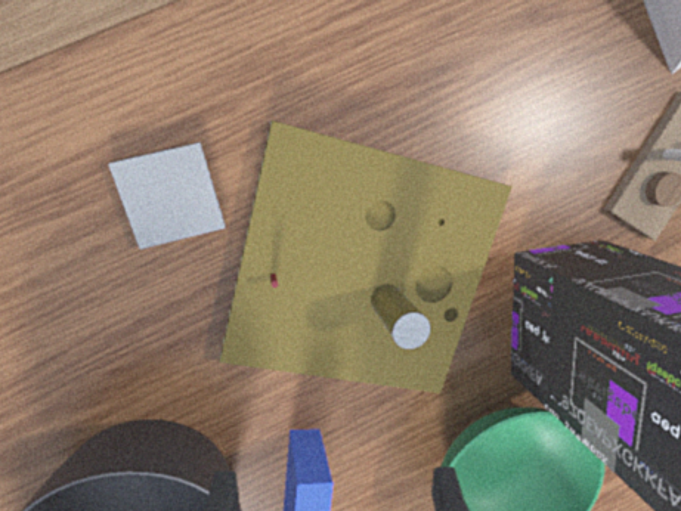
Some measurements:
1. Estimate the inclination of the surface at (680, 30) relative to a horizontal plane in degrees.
90°
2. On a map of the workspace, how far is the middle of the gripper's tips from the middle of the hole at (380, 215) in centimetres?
7.5 centimeters
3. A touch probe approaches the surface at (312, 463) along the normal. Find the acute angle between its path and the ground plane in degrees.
0°
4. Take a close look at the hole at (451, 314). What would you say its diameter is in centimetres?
1.2 centimeters
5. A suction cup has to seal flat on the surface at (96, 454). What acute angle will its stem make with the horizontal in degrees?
11°
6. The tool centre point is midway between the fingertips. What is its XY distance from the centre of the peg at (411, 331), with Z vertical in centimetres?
8.1 centimeters
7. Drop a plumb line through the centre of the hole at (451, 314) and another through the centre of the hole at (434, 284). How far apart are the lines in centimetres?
2.9 centimeters
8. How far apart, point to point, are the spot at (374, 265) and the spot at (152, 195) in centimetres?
15.1 centimeters
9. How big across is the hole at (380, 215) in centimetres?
2.1 centimeters
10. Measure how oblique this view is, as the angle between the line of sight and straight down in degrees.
19°
